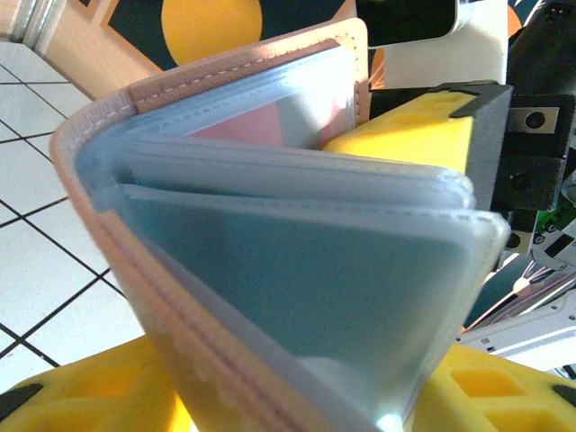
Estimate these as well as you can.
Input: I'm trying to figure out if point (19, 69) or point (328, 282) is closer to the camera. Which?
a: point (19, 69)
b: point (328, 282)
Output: b
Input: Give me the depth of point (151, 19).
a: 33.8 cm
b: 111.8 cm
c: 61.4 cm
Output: c
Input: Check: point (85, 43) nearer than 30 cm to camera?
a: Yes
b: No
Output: b
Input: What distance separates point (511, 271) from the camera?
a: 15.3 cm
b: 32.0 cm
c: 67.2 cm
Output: c
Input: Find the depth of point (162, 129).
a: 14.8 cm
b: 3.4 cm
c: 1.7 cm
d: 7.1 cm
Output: d
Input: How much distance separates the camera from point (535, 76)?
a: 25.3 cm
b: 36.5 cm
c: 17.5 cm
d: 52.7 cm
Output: c
